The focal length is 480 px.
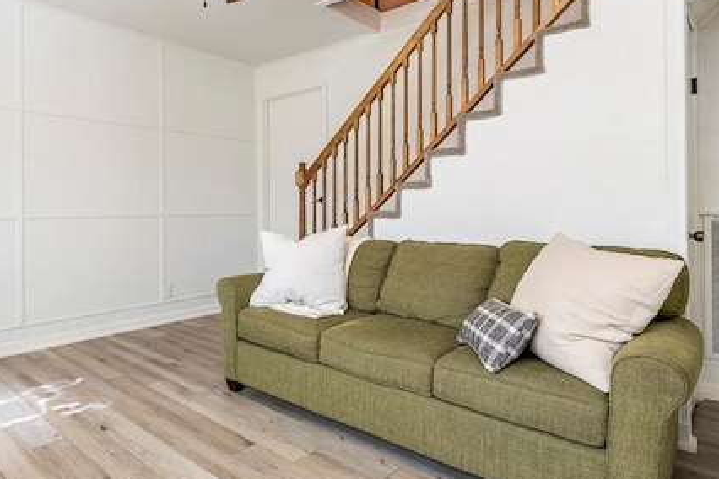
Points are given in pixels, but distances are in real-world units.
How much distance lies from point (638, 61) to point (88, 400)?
3.30 meters

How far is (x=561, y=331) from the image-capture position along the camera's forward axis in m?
1.85

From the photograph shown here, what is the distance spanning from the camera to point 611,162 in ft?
8.42

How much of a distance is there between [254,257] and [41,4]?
303 cm

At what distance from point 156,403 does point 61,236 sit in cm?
183

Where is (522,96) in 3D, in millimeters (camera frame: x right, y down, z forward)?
(879, -799, 2777)

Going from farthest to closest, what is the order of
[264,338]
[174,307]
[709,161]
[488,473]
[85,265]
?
1. [174,307]
2. [85,265]
3. [709,161]
4. [264,338]
5. [488,473]

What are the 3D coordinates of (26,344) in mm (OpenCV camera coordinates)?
(-2454, 778, 3307)

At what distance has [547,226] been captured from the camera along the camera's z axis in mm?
2760

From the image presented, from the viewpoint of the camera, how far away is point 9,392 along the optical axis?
2.58 meters

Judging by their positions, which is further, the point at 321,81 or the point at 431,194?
the point at 321,81

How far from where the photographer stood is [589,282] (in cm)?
187

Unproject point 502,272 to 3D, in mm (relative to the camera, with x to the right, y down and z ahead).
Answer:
(639, 143, 2375)

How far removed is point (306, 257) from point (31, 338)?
234cm

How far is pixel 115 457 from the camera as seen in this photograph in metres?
1.99

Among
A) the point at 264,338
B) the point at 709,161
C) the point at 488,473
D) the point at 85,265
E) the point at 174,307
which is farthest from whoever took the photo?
the point at 174,307

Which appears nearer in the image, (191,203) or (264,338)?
(264,338)

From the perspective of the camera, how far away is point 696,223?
288cm

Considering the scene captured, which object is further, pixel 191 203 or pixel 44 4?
pixel 191 203

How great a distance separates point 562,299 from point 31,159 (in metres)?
3.57

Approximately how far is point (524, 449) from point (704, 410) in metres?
1.57

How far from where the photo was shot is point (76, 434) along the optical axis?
85.0 inches

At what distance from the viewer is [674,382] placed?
1.53 meters
